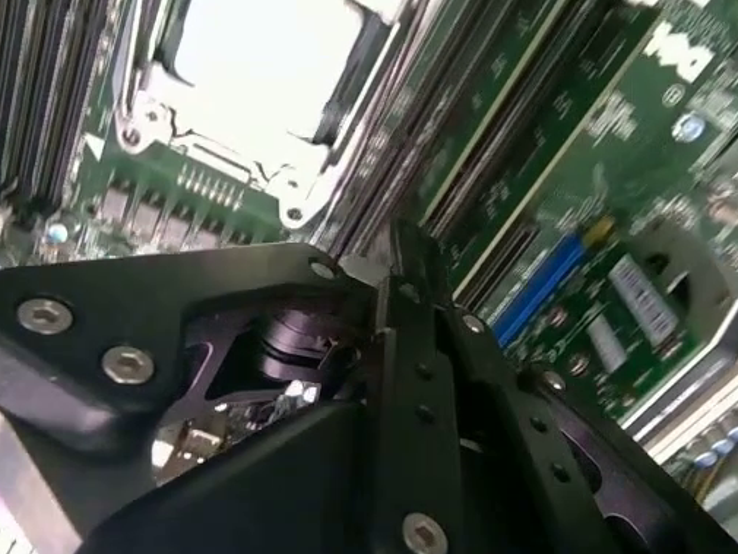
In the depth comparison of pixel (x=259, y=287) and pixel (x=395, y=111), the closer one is pixel (x=259, y=287).
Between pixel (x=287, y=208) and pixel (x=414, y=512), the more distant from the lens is pixel (x=287, y=208).
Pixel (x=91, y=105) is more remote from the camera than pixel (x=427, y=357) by 7.6 cm.
